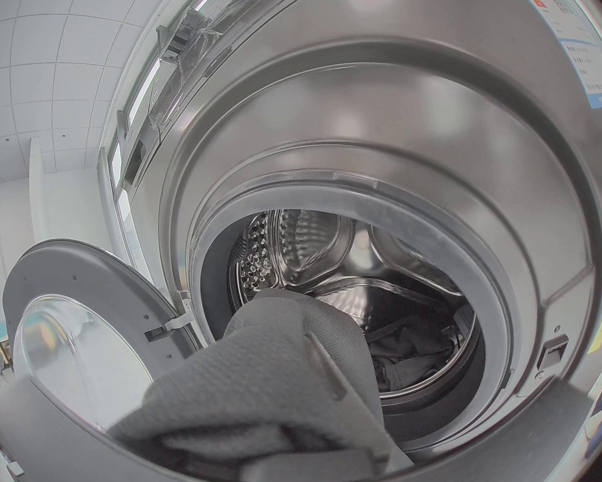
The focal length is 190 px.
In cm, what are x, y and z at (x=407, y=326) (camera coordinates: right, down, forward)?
(19.8, 15.9, 31.7)

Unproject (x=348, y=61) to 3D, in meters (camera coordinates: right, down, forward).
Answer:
(0.025, -0.086, 0.069)

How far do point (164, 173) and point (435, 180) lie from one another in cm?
23.4

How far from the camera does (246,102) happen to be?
105mm

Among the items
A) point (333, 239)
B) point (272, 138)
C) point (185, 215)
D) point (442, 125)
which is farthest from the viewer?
point (333, 239)

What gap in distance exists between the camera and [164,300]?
0.784 ft

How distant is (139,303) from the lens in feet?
0.674

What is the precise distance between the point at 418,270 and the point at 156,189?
45.9cm

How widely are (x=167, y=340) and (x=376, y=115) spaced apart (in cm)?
33.4

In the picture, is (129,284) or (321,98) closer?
(321,98)

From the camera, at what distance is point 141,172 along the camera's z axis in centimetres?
19.8

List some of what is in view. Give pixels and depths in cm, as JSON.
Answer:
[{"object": "drum", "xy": [315, 240], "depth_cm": 44.9}]

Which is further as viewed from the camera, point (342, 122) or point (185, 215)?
point (185, 215)

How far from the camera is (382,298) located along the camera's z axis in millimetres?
404

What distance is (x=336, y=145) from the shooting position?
92 mm

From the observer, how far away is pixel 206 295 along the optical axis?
221 millimetres

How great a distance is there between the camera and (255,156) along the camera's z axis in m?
0.120

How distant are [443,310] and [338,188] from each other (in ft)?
1.338
